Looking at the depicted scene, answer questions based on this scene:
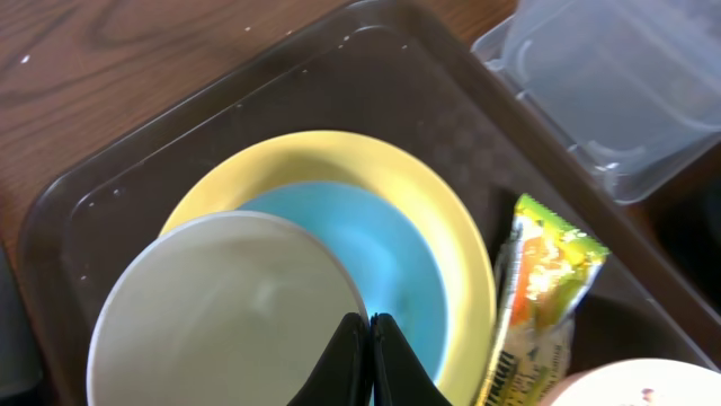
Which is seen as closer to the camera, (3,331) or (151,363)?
(151,363)

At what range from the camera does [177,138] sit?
243mm

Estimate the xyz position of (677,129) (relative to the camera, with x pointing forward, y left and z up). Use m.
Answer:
(0.159, -0.138, 0.033)

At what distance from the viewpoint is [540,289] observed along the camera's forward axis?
0.634ft

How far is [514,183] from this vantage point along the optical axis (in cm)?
21.9

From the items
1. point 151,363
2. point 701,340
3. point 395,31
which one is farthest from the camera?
point 395,31

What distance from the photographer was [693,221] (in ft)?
0.587

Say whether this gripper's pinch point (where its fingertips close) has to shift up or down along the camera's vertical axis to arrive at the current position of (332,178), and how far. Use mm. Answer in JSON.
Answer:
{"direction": "up", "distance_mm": 49}

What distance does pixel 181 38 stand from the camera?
0.892ft

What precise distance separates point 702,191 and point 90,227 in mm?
345

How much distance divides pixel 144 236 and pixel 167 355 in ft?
0.441

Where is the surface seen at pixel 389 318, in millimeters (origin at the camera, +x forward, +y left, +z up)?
(88, -6, -28)

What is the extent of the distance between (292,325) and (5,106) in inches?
11.66

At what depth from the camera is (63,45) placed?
0.909 feet

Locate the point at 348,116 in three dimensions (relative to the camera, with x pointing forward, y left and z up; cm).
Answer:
(24.0, 1.0, 5.7)

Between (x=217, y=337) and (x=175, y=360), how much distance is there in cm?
1.4

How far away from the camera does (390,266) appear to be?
0.178 meters

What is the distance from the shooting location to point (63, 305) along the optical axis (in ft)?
0.707

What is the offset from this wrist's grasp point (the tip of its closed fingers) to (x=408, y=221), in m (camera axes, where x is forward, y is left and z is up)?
(0.071, -0.021, 0.026)

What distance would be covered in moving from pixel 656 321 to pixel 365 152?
0.595 ft

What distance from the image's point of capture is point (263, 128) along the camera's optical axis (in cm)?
24.2

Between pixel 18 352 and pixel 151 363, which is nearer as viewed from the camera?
pixel 151 363

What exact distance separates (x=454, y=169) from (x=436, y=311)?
97mm

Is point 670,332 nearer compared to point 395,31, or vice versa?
point 670,332

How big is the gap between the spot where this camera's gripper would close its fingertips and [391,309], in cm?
8.8

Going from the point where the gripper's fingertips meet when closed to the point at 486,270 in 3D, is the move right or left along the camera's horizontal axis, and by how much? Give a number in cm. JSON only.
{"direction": "right", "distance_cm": 6.4}

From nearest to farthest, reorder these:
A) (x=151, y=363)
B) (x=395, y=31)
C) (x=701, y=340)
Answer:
(x=151, y=363) → (x=701, y=340) → (x=395, y=31)
